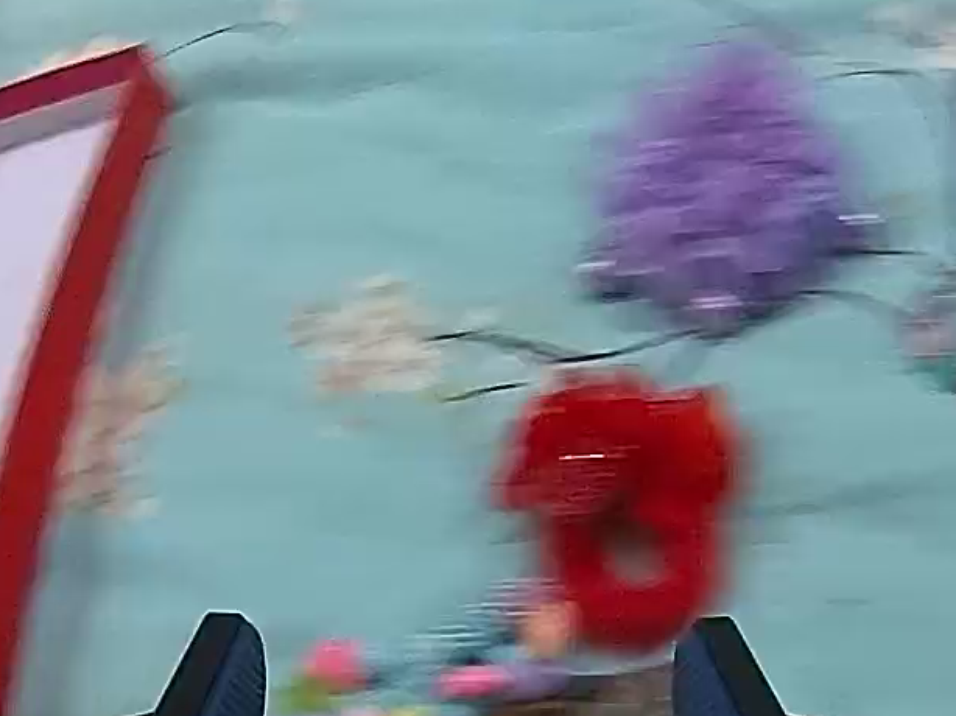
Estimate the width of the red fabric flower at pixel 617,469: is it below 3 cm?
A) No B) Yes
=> A)
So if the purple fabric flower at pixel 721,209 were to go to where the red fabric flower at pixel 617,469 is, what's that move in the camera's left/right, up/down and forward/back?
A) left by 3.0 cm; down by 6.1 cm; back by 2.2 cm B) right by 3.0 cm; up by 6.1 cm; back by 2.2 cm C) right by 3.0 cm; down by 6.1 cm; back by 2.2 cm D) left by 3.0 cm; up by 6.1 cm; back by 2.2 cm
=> A)
